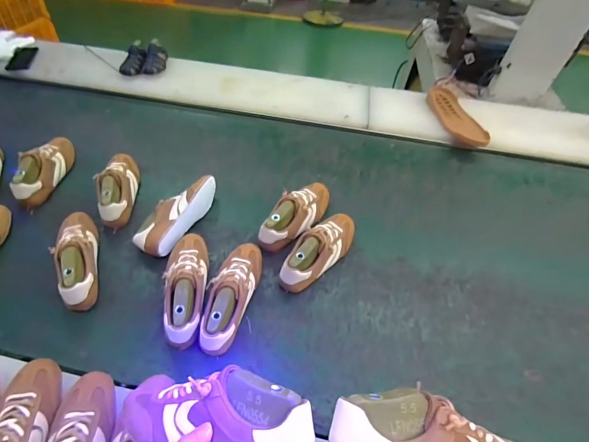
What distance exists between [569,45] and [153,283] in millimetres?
1364

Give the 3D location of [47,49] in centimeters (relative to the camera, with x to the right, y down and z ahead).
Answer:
(-90.9, -63.1, 120.0)

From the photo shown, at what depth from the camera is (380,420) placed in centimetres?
32.6

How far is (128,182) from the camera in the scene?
0.814 m

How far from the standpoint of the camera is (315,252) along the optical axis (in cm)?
70.3

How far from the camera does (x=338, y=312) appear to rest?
0.699m

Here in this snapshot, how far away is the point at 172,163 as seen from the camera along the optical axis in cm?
93.1

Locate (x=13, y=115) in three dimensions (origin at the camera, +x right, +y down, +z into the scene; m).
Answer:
(-0.903, -0.341, 1.041)

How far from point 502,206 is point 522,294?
0.288m

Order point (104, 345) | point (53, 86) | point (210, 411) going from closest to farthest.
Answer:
point (210, 411) < point (104, 345) < point (53, 86)

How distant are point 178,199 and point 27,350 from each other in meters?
0.391

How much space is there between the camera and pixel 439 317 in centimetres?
71.8

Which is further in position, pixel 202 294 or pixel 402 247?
pixel 402 247

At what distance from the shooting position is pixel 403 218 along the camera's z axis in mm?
900

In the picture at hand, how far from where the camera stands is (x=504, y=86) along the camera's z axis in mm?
1246

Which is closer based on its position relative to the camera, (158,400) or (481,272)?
(158,400)

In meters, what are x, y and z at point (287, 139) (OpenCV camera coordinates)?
(-0.025, -0.252, 1.072)

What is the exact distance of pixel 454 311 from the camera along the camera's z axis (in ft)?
2.401

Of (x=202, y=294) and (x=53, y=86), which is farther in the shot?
(x=53, y=86)

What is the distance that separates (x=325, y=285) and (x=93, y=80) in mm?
1097

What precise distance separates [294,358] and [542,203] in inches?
32.33

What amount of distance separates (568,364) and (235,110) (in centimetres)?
104.1

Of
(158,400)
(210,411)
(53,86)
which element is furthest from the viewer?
(53,86)
